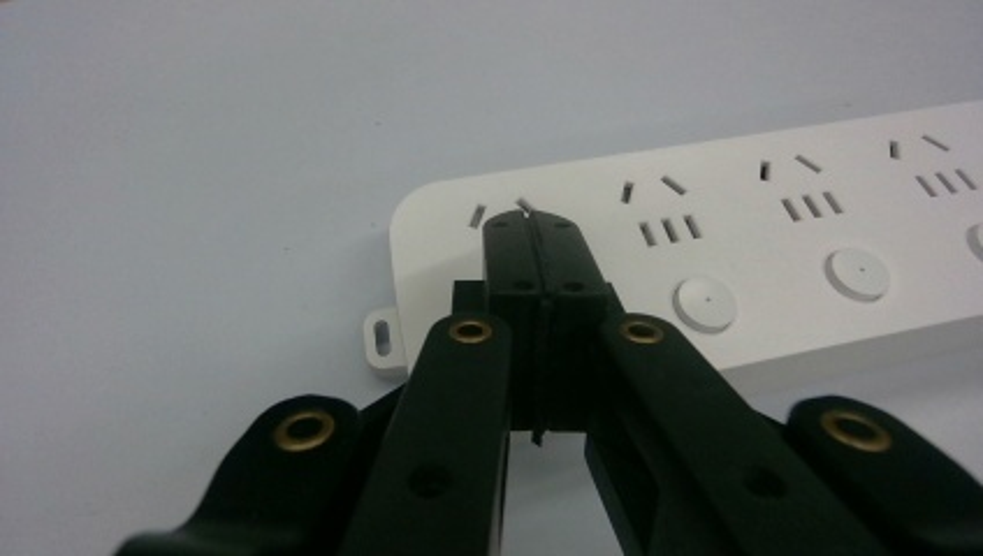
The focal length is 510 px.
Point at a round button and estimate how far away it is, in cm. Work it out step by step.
Position in the image: (705, 304)
Endpoints: (675, 305), (736, 305)
Size in pixels = 736 − 675 = 61 px
Physical size ≈ 1.5 cm
Depth = focal length × physical size ÷ size in pixels = 510 × 1.5 ÷ 61 = 12.5 cm
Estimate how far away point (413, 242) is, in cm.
13.3
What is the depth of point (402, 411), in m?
0.062
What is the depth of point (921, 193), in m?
0.143
